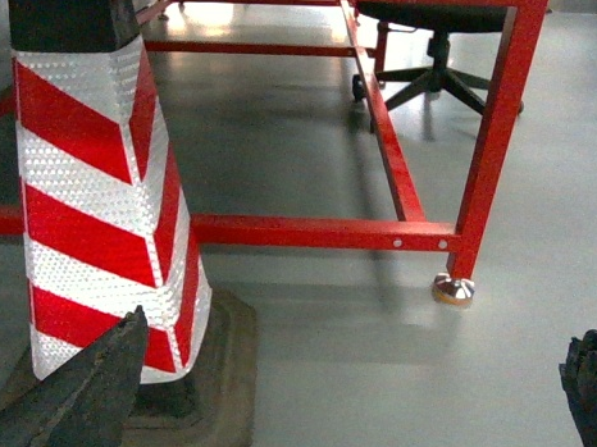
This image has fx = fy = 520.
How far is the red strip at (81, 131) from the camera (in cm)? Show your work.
True size ≈ 12.1 cm
Edges: (17, 91), (126, 160)
Apparent size = √((126 − 17)² + (160 − 91)²) = 129 px
Depth = focal length × true size ÷ apparent size = 520 × 12.1 ÷ 129 = 48.8 cm
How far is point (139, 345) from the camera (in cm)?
10.6
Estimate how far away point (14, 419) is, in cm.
7.2
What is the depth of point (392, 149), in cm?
117.4
